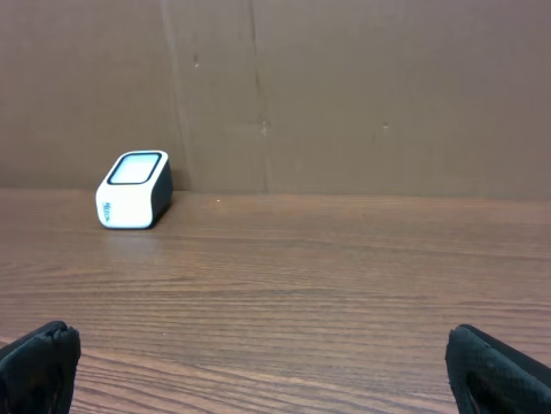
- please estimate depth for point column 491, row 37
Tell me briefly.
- The range from the camera to point column 491, row 37 is 0.487 meters.
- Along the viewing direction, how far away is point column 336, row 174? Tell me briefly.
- From the viewpoint of this photo, point column 336, row 174 is 0.618 meters away.
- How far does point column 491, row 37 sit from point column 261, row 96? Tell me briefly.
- distance from point column 261, row 96 to point column 491, row 37 is roughly 0.327 meters
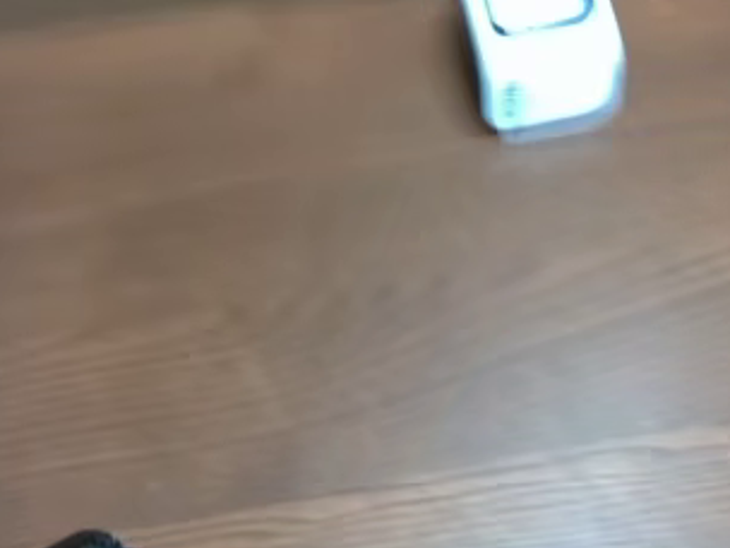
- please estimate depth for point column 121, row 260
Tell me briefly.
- The range from the camera to point column 121, row 260 is 0.518 meters.
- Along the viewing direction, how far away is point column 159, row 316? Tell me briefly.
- From the viewpoint of this photo, point column 159, row 316 is 0.496 meters away.
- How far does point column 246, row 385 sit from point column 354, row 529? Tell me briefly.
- distance from point column 354, row 529 to point column 246, row 385 is roughly 0.106 meters
